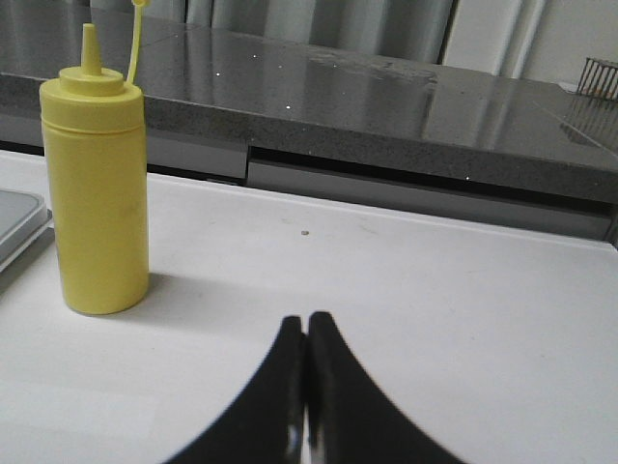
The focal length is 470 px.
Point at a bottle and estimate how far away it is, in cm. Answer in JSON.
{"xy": [91, 110], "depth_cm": 28.7}
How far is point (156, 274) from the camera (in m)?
0.41
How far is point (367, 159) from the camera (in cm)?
55.6
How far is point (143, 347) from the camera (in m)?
0.34
